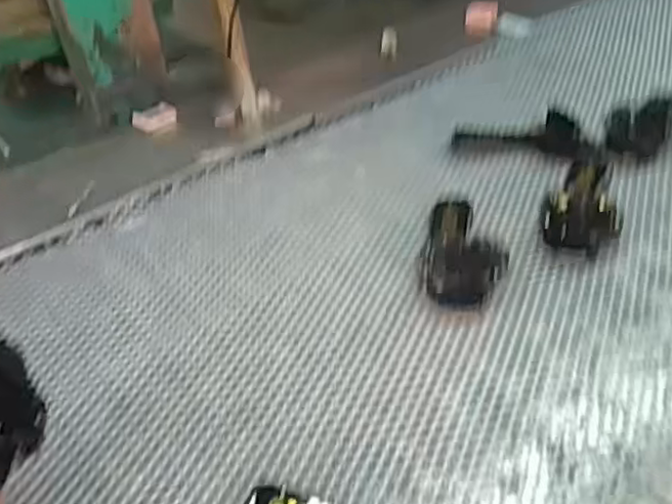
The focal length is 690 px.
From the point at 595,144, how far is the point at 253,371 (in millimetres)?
697

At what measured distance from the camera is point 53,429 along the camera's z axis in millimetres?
756

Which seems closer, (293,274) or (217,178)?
(293,274)

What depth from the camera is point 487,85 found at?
51.34 inches

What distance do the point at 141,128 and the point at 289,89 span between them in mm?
845

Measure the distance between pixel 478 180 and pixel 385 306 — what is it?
0.994 ft

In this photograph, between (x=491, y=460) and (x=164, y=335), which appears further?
(x=164, y=335)

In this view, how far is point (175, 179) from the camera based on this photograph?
112.4 cm

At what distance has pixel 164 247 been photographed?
3.275 ft

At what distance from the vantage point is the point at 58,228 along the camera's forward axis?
1035mm

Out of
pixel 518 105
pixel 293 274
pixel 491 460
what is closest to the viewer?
pixel 491 460

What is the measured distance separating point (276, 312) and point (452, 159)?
416 mm

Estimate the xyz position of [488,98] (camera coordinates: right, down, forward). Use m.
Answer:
(0.282, -0.284, 1.261)

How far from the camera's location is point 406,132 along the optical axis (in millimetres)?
1194

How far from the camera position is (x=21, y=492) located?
0.71 m

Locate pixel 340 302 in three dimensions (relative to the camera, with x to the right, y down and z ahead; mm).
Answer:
(6, 66, 890)

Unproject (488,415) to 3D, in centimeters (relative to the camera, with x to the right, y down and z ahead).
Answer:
(16.3, 17.5, 72.7)

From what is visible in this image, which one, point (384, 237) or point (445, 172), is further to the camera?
point (445, 172)

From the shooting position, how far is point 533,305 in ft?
2.79

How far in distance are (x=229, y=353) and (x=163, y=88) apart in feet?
2.23

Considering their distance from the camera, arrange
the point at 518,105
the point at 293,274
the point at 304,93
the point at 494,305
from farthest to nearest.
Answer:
the point at 304,93, the point at 518,105, the point at 293,274, the point at 494,305

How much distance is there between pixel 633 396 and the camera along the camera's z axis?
733 millimetres

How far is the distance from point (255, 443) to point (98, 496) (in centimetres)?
16.2
